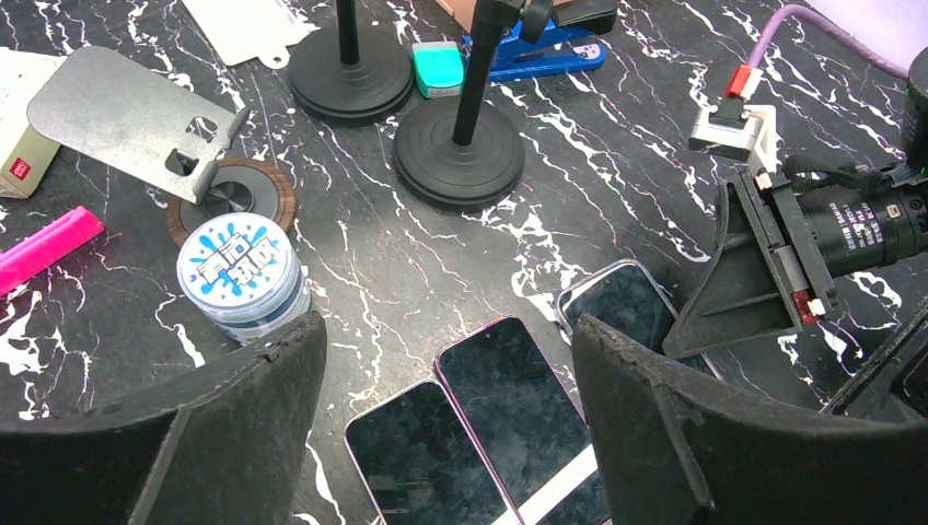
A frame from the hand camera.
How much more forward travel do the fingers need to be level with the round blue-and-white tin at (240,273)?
Around 0.087 m.

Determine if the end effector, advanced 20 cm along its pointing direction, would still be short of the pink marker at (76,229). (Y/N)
N.

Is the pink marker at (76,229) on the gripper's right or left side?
Left.

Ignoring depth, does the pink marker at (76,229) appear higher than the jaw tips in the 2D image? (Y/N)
Y.

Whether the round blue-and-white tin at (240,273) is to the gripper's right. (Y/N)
N.

